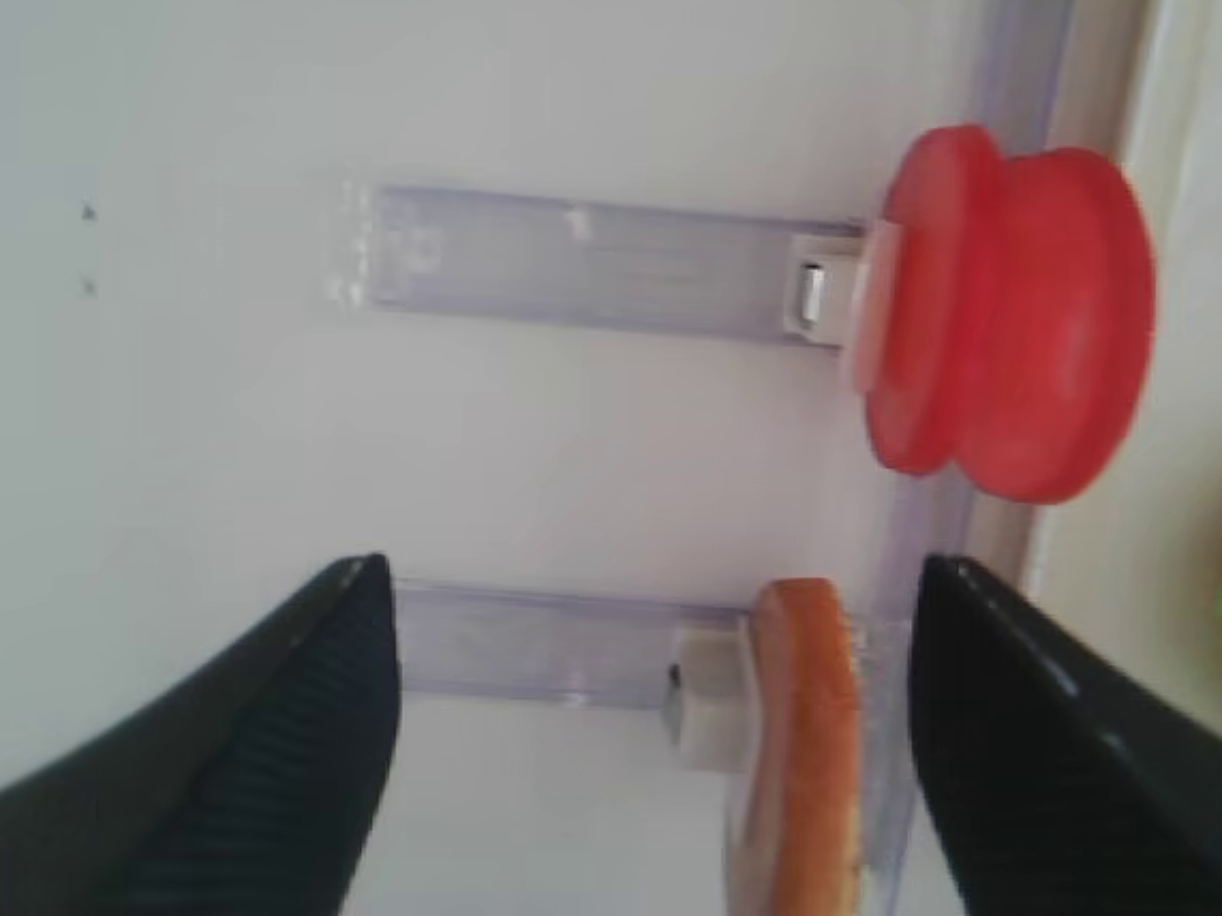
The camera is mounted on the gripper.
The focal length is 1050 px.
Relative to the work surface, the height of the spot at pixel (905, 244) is 0.050 metres.
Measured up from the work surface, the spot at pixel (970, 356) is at 0.083 metres.
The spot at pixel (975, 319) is 0.083 metres above the work surface.
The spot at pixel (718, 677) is 0.031 metres above the work surface.
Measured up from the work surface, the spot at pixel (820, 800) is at 0.093 metres.
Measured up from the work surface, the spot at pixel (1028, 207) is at 0.062 metres.
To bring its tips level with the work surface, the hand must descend 0.173 metres.
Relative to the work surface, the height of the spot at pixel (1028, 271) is 0.076 metres.
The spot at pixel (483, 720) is 0.000 metres above the work surface.
